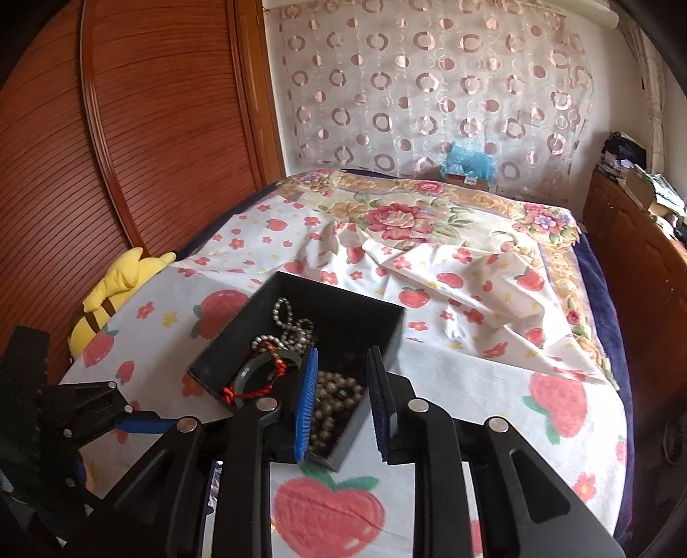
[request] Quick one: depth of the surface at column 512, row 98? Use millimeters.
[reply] About 1094 mm from the camera.
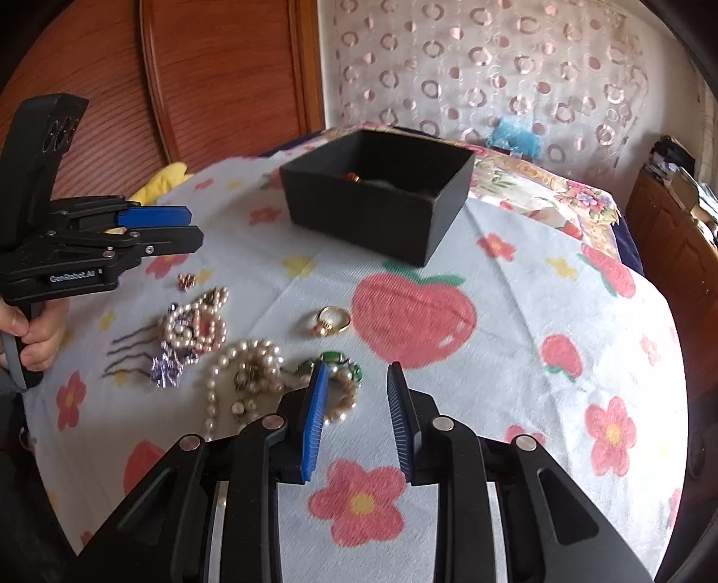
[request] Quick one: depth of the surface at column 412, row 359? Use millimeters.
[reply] About 147 mm from the camera.
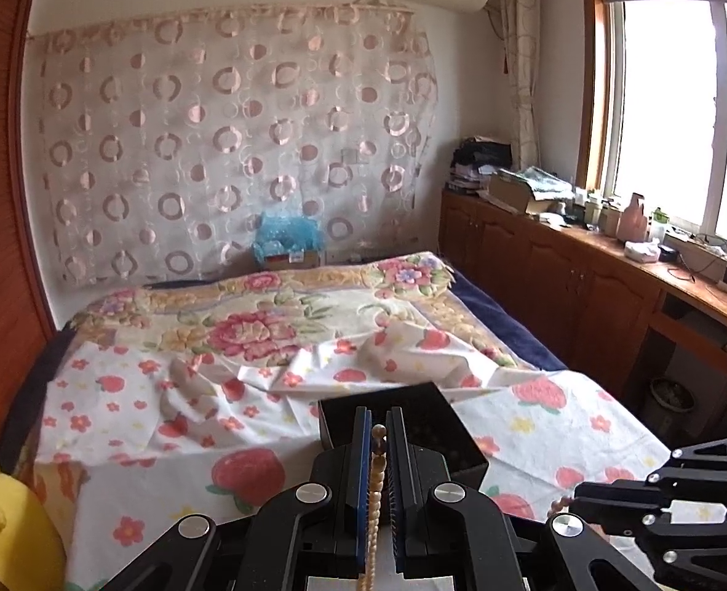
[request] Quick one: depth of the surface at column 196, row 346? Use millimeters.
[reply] About 1025 mm from the camera.
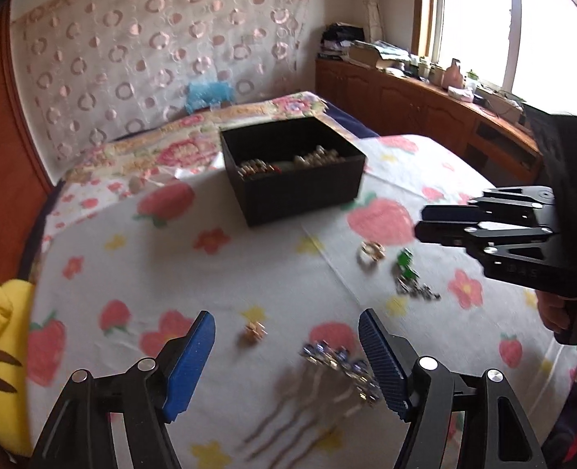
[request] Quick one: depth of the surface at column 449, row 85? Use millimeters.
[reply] About 1128 mm from the camera.
